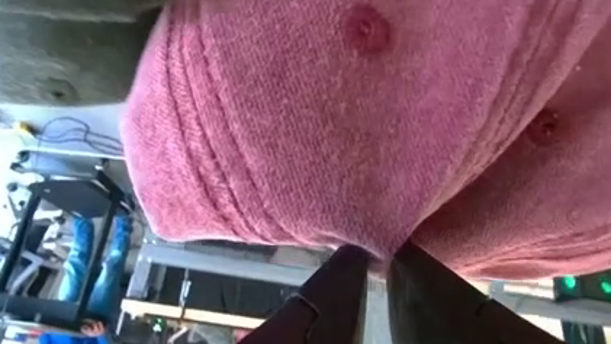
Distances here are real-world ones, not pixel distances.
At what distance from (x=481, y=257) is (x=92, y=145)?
2918mm

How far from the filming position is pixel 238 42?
9.2 cm

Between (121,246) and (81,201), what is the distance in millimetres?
370

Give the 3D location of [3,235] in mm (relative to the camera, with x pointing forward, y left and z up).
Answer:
(3653, 2270, -483)

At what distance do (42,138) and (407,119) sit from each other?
3.013 metres

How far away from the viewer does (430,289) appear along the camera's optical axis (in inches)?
3.17

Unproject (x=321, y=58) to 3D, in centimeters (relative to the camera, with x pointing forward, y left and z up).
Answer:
(9.2, -0.3, 2.2)

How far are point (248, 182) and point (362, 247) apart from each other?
0.028m

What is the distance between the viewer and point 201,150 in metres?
0.100

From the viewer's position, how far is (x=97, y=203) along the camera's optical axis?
302.4cm

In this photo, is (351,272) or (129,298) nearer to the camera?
(351,272)

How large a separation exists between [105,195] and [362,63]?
3.117 metres

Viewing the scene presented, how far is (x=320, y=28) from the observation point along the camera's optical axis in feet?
0.300

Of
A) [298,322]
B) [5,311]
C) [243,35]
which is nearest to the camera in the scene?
[298,322]

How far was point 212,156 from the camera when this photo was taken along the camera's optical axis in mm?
100

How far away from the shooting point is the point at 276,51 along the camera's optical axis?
9.2 cm

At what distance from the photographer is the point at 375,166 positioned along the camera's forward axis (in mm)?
97

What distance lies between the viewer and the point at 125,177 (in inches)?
119.27

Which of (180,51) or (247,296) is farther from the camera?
(247,296)

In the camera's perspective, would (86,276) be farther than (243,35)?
Yes

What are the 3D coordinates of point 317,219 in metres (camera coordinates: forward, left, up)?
(0.100, -0.003, -0.010)

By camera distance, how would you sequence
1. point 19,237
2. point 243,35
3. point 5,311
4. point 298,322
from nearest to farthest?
point 298,322, point 243,35, point 5,311, point 19,237

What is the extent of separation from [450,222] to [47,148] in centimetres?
311.8
